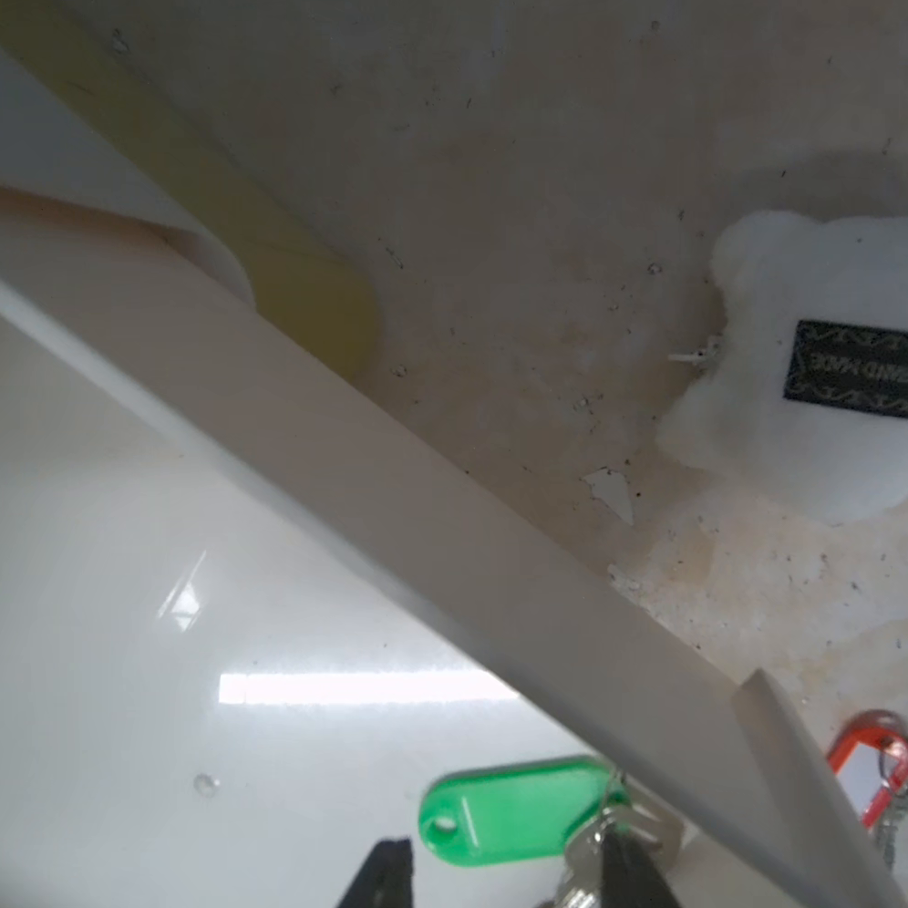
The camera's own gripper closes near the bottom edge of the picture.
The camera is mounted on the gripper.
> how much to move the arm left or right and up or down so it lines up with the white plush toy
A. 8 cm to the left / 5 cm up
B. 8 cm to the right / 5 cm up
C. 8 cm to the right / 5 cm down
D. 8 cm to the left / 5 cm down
B
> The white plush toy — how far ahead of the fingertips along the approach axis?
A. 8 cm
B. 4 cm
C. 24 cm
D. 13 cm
A
